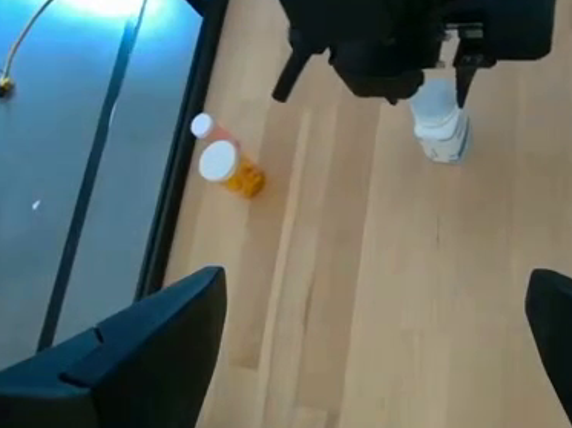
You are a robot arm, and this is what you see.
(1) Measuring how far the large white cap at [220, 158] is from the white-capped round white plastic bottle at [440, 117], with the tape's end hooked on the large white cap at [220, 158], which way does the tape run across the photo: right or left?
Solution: right
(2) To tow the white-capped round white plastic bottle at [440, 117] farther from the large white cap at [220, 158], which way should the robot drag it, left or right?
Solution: right
